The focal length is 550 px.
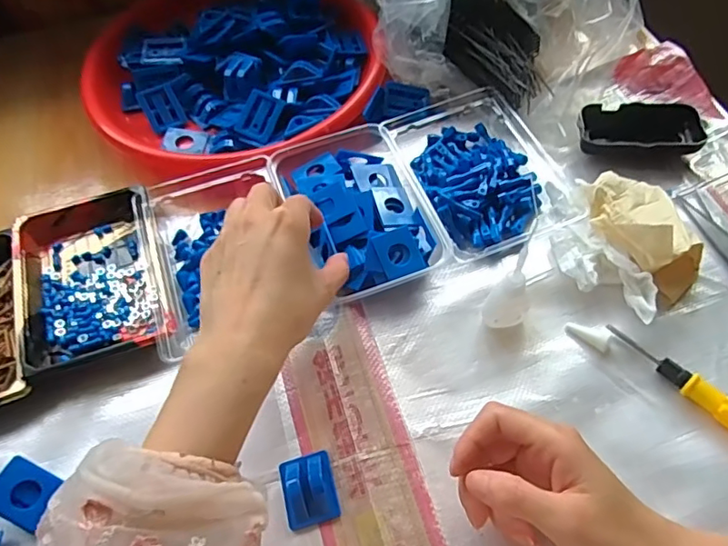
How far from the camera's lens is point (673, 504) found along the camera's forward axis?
1.132ft

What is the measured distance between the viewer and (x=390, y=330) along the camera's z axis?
0.431 m

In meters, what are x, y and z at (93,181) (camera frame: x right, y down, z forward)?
(-0.257, -0.087, 0.550)

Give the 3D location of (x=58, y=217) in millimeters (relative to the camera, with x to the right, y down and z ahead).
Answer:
(-268, -48, 509)

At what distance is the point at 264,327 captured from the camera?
312 millimetres

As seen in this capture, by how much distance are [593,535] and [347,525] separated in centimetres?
15.4

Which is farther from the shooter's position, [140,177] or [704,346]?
[140,177]

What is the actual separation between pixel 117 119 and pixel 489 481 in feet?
1.591

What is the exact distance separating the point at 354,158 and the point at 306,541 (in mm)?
311

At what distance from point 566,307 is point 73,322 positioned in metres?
0.391

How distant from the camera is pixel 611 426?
374 millimetres

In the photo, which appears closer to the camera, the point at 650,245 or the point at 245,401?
the point at 245,401

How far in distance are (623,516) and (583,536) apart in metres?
0.028

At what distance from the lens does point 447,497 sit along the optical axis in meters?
0.356

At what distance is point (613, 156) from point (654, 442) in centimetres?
26.2

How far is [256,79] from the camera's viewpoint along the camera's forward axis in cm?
56.8

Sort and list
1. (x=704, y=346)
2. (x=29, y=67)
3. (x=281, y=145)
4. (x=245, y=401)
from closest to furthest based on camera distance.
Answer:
1. (x=245, y=401)
2. (x=704, y=346)
3. (x=281, y=145)
4. (x=29, y=67)

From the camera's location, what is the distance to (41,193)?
0.548m

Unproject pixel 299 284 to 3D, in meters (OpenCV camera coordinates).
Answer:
(-0.038, 0.007, 0.336)

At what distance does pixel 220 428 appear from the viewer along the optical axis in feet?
0.939

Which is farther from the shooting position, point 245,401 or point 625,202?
point 625,202

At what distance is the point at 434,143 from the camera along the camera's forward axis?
1.700 feet

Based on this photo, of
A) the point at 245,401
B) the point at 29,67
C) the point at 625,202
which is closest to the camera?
the point at 245,401
